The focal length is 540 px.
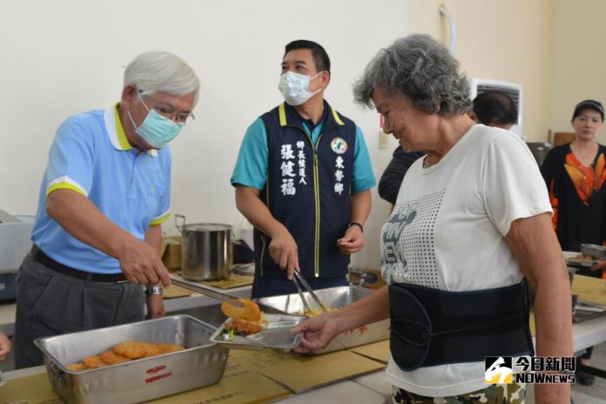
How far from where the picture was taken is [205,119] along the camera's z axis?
9.86ft

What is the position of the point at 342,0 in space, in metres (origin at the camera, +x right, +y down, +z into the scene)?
(0.27, -1.36, 3.65)

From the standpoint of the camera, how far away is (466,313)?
1056mm

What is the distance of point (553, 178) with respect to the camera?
3658 millimetres

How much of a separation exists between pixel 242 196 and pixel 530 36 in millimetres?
4240

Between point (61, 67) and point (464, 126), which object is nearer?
point (464, 126)

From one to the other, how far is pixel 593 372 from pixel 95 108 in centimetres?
299

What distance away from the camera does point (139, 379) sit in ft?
3.82

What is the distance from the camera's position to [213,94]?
3031mm

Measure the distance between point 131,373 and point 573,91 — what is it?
5.38 m

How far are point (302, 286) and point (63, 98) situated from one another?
4.78 ft

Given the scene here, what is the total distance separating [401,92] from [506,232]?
1.20 feet

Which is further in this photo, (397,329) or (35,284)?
(35,284)

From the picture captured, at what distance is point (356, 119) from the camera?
12.4ft

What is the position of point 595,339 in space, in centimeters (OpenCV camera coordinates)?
(95, 45, 176)

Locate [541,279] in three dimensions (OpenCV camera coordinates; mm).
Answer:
(429, 140, 976)

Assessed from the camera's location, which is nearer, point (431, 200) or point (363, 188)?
point (431, 200)

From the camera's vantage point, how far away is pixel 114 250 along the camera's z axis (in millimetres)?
1396

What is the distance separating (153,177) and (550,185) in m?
2.87

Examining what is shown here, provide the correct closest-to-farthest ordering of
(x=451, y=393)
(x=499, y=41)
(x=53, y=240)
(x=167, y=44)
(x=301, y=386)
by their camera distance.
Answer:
1. (x=451, y=393)
2. (x=301, y=386)
3. (x=53, y=240)
4. (x=167, y=44)
5. (x=499, y=41)

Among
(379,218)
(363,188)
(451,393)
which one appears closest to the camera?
(451,393)

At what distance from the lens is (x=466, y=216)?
1042 mm

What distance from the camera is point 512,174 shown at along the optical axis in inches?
39.2
